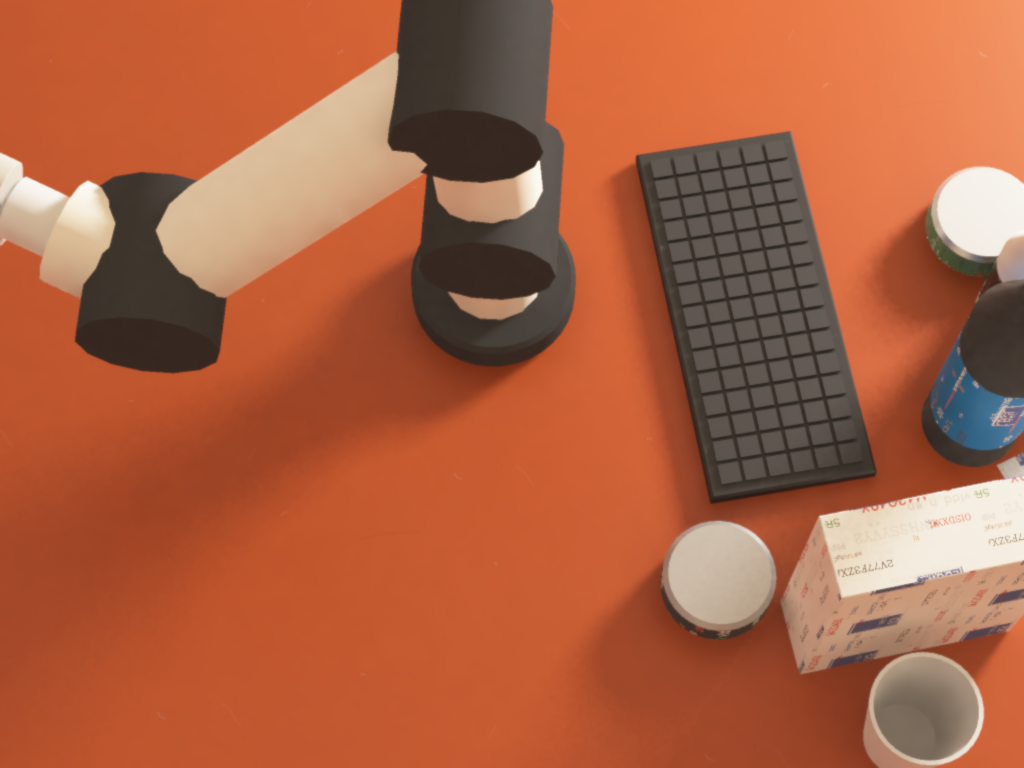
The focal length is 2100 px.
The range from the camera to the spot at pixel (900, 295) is 1.68 m.
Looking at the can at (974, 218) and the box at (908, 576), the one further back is the can.
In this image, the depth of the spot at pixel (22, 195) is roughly 1.43 m.
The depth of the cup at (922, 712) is 1.56 m.
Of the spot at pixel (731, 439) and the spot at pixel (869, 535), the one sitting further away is the spot at pixel (731, 439).
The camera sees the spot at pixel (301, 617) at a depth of 1.59 m.
